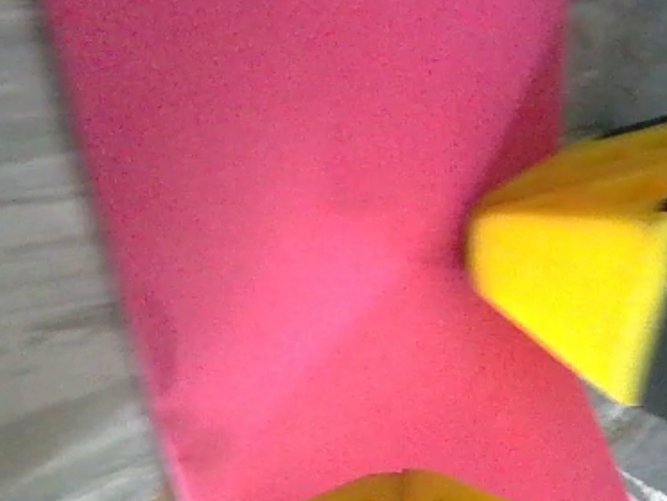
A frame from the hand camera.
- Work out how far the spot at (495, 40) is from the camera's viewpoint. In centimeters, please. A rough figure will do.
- It's 12 cm away.
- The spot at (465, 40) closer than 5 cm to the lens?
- no
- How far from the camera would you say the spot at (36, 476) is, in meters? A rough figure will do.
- The camera is 0.09 m from the spot at (36, 476).
